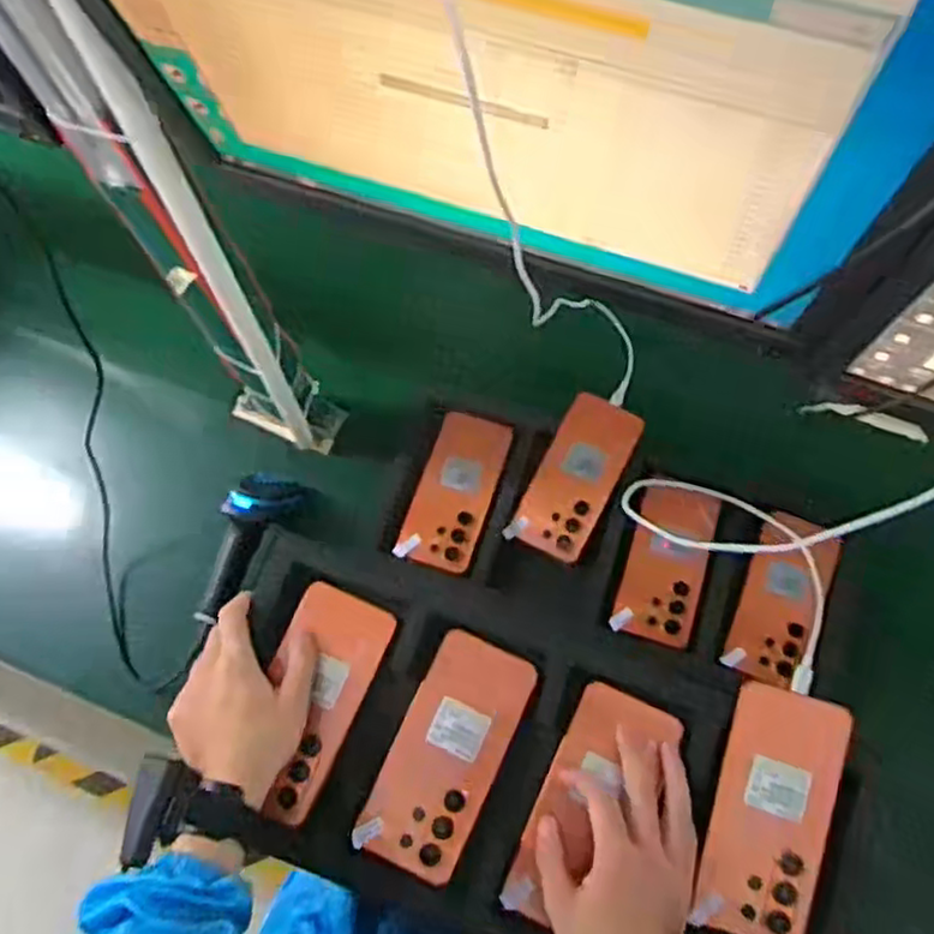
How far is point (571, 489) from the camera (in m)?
0.85
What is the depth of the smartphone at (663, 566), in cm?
82.5
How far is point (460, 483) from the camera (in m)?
0.87
